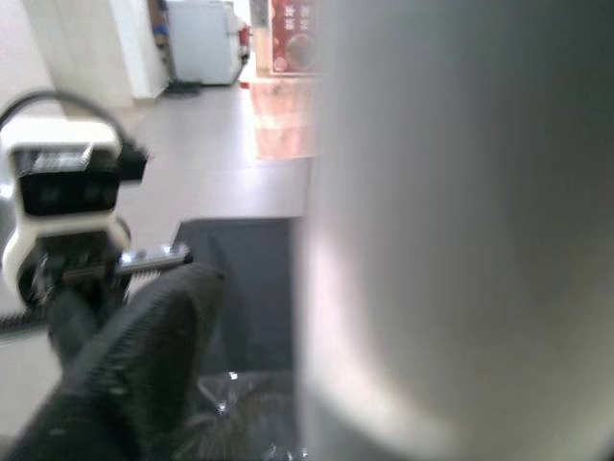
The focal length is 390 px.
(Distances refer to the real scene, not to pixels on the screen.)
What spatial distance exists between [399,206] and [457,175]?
11mm

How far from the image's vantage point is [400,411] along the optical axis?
6.1cm

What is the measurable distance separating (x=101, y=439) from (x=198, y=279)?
40 millimetres

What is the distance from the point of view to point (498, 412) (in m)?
0.055

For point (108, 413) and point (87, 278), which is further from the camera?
point (87, 278)

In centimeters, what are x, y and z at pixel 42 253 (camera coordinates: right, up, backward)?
(-12.3, -1.3, -18.0)

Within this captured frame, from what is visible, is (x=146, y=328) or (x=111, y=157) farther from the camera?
(x=111, y=157)

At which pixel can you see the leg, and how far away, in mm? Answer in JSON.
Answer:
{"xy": [461, 230], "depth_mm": 64}

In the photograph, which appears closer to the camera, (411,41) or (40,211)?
(411,41)

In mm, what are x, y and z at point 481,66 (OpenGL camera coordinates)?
(26, 24, -57)

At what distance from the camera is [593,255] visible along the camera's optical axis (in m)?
0.060

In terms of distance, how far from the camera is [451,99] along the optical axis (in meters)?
0.060

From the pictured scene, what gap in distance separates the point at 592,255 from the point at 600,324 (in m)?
0.012

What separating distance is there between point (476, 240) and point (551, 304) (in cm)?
1.7

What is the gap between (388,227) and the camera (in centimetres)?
7.0

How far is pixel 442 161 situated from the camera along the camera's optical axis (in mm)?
62

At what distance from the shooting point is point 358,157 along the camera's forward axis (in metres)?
0.070

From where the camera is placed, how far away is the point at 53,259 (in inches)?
7.12
